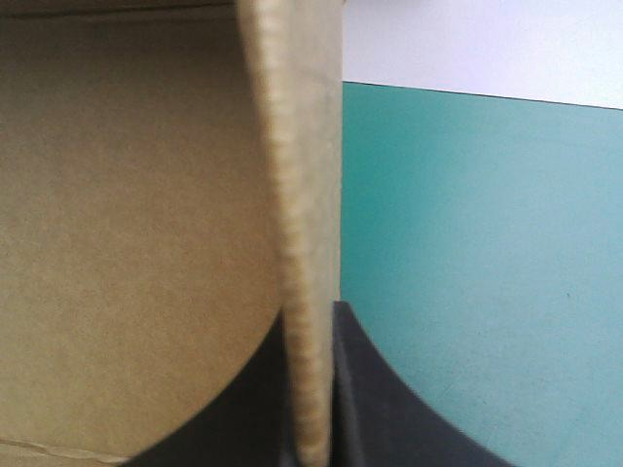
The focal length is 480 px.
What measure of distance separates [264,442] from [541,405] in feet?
1.234

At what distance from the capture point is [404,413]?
73 millimetres

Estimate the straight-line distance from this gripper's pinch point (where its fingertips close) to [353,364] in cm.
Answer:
3.5

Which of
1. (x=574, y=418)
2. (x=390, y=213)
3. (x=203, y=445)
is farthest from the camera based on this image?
(x=390, y=213)

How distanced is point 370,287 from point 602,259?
201 millimetres

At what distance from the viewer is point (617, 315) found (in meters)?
0.390

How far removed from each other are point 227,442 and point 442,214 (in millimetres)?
444

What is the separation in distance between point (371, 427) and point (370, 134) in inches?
20.34

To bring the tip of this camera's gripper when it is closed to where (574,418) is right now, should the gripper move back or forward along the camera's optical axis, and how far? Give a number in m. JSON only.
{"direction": "forward", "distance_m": 0.237}

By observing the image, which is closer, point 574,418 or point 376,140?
point 574,418

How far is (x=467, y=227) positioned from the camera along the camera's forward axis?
0.468 metres

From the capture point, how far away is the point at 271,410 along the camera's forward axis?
7.3cm

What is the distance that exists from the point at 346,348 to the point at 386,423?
2.5 centimetres

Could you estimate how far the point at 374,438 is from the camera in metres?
0.066

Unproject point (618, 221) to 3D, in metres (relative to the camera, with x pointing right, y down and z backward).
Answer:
(0.274, 0.009, -0.432)

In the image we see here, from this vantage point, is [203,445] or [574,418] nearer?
[203,445]

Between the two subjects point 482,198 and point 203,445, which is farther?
point 482,198

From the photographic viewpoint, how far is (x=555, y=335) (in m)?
0.395

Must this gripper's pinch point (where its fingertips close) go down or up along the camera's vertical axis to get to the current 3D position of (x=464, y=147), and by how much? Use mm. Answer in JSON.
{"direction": "up", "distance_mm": 101}

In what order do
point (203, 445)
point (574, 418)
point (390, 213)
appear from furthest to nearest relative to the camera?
point (390, 213), point (574, 418), point (203, 445)

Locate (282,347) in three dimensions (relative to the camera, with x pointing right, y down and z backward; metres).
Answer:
(-0.005, 0.027, -0.094)

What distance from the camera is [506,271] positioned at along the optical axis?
43.3cm

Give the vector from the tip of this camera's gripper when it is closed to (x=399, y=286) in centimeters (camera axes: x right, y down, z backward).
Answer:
(8.2, 3.9, -33.0)

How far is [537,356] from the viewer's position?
15.35 inches

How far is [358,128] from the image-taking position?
1.894 feet

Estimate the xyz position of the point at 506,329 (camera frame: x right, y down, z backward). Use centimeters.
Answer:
(16.5, 10.0, -40.7)

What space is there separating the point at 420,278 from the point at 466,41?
1.058ft
